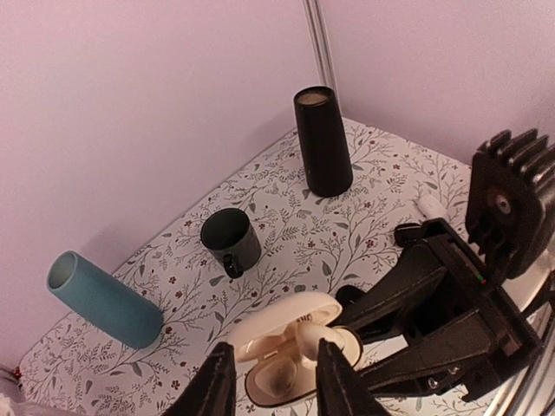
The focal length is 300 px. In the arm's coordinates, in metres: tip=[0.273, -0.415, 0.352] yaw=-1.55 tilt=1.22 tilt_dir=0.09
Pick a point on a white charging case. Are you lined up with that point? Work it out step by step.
White charging case: pixel (263, 338)
Spot straight below the gripper: (285, 365)
Offset right in the image: about -0.009 m
Offset up in the image: about 0.010 m
Image right, in the arm's axes = (cos(yaw), sin(yaw)) = (cos(-1.55), sin(-1.55)) = (0.021, -1.000)
Image up, in the arm's axes = (-sin(yaw), cos(yaw)) = (1.000, 0.021)
Move = offset right * image right + offset up * image up = -0.009 * (0.021, -1.000) + 0.010 * (1.000, 0.021) = (0.010, 0.009) m
Goal = tip + move = (0.273, -0.415) + (0.010, 0.009) = (0.283, -0.406) m
Distance to move = sqrt(0.010^2 + 0.009^2) = 0.013 m
Lined up (within 0.02 m)? 0.013 < 0.02, so yes
